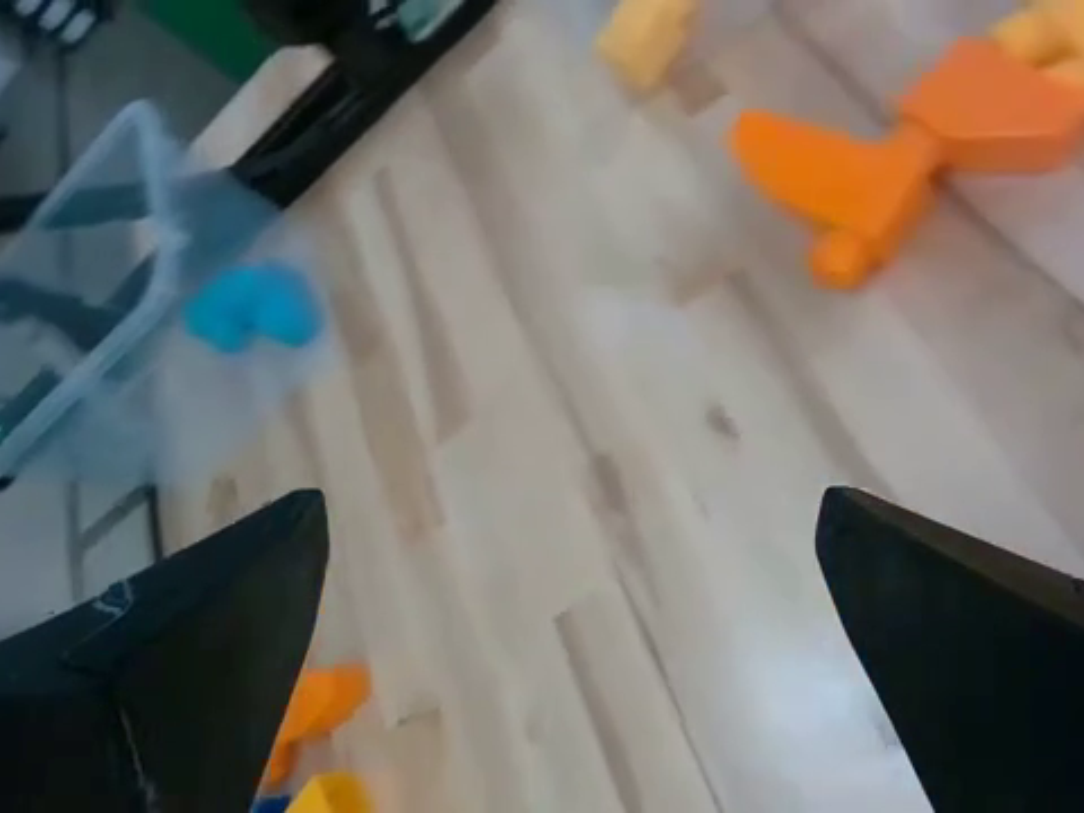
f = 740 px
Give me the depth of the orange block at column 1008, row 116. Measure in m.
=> 0.292 m
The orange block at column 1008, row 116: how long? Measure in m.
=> 0.067 m
